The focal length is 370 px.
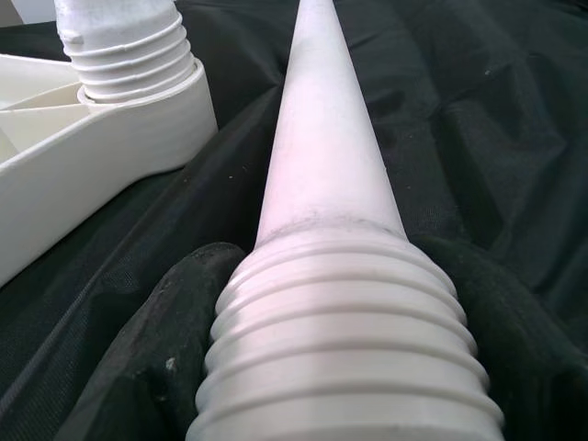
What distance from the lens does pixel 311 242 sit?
2.62 inches

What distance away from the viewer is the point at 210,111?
183 mm

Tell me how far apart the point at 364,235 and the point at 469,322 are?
2.6 centimetres

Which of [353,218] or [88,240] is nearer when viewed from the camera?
[353,218]

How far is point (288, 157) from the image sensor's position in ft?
0.355

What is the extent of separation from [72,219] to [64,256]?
15 mm

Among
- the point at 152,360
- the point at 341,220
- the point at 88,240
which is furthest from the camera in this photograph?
the point at 88,240

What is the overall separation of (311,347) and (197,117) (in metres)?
0.141

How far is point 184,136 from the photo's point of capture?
16.9 cm

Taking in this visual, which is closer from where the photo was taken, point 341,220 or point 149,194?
point 341,220

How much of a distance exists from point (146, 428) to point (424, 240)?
71 millimetres

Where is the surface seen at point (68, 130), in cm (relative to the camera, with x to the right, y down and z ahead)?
(-8.1, -2.9, 13.1)

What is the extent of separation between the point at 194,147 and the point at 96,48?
0.184 ft

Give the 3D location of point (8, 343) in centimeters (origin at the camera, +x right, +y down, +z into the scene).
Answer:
(-8.6, 3.9, 11.1)

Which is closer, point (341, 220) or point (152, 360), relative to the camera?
point (152, 360)

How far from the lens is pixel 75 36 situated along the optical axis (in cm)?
13.6

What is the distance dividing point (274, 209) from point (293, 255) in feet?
0.096

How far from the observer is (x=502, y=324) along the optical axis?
6.3 centimetres

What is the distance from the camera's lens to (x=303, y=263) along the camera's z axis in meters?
0.063

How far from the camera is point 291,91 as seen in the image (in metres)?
0.142

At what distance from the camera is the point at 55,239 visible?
0.461ft

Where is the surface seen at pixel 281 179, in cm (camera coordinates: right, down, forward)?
(-0.3, -0.9, 10.2)

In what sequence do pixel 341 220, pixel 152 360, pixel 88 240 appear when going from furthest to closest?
pixel 88 240 > pixel 341 220 > pixel 152 360
